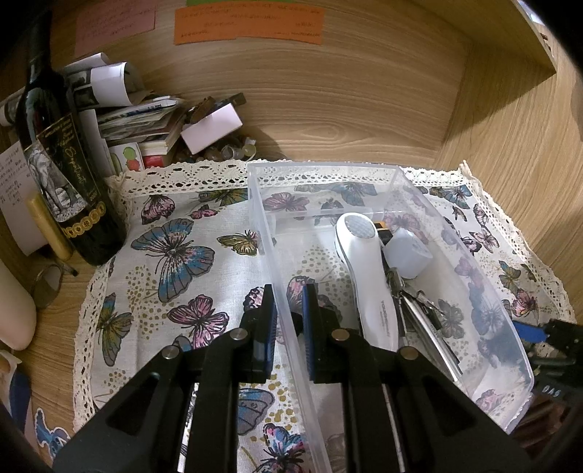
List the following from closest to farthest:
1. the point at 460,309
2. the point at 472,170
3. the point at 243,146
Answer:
1. the point at 460,309
2. the point at 243,146
3. the point at 472,170

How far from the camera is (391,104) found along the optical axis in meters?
0.318

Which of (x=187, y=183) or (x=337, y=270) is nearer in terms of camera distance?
(x=337, y=270)

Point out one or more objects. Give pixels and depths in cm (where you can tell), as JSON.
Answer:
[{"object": "small white cube", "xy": [407, 254], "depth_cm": 16.8}, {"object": "clear plastic bin", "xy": [506, 349]}, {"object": "dark wine bottle", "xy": [61, 156]}]

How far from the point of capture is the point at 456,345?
5.93 inches

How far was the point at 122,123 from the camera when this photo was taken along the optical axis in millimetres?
154

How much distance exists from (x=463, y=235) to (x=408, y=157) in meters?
0.217

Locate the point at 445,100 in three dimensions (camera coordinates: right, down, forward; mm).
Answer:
(312, -275, 314)

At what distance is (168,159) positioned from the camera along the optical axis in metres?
0.219

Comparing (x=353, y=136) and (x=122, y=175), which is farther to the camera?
(x=353, y=136)

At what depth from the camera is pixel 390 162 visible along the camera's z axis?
1.338 ft

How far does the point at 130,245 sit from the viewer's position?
191mm

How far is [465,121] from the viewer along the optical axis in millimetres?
306

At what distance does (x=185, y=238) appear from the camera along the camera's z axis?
0.207 meters

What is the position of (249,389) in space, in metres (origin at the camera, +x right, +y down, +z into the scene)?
(-0.029, 0.104, 0.123)

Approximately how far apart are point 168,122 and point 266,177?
0.136 meters

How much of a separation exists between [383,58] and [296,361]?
1.341ft

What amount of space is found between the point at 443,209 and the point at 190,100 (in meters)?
0.421
